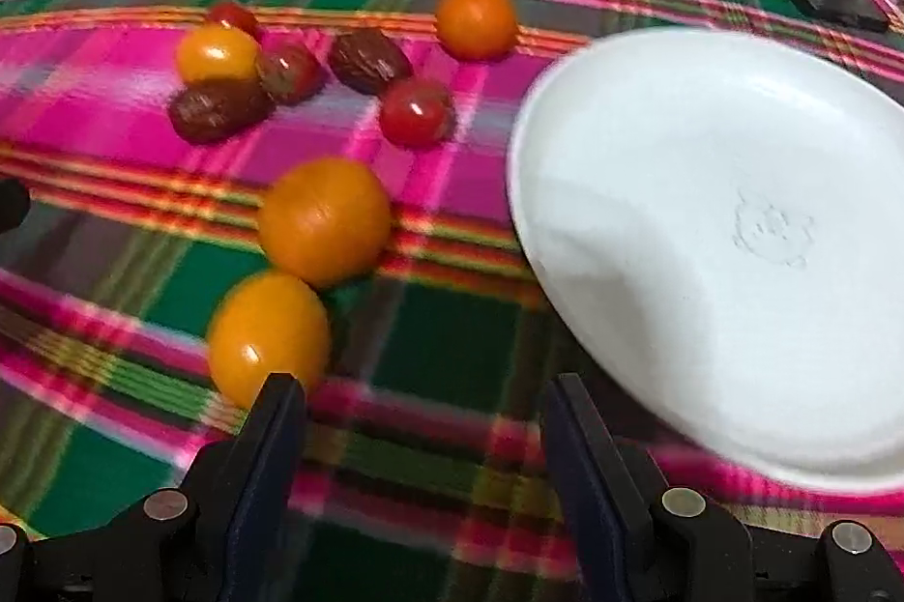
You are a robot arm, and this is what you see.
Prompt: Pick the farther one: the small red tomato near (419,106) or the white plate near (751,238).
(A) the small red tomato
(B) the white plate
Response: (A) the small red tomato

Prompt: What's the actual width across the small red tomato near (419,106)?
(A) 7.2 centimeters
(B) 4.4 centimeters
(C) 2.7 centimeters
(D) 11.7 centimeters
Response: (C) 2.7 centimeters

